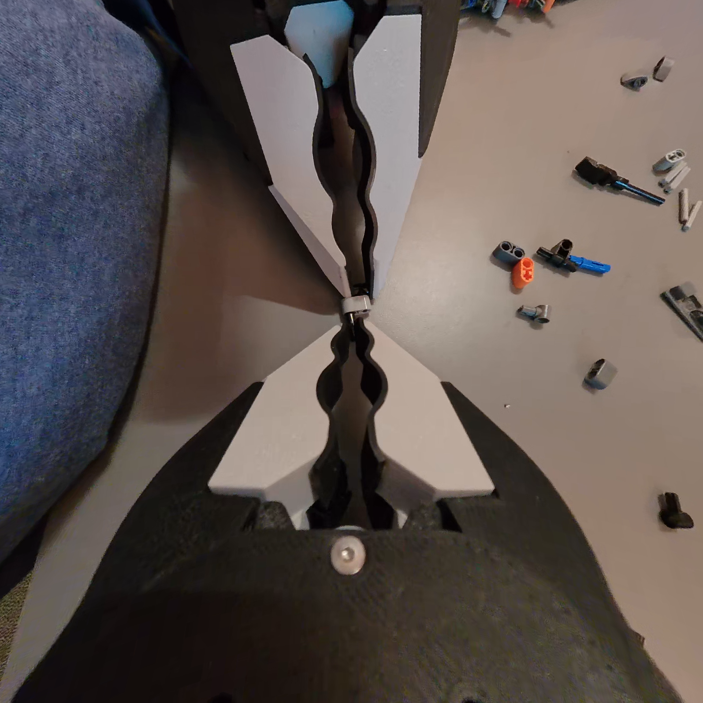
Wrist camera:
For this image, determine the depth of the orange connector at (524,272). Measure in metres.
0.163 m
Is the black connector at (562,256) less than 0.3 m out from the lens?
Yes
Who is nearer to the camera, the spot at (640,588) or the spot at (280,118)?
The spot at (280,118)
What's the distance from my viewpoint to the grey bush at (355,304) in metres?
0.154 m
